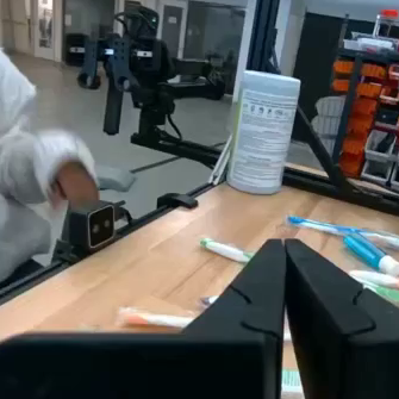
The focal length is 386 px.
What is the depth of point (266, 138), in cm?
59.5
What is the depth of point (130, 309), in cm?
32.7
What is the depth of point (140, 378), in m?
0.036
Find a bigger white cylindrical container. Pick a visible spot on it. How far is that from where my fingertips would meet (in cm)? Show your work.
Where the fingertips would meet: at (281, 254), depth ≈ 10.9 cm
Bigger white cylindrical container: at (261, 132), depth ≈ 59.1 cm
Ahead = object depth - fingertip depth = 59.1 - 10.9 = 48.2 cm
Right of the fingertips ≈ 1.6 cm
Down from the fingertips ≈ -10.4 cm
Distance = √(ahead² + right² + down²) = √(48.2² + 1.6² + (-10.4)²) = 49.3 cm
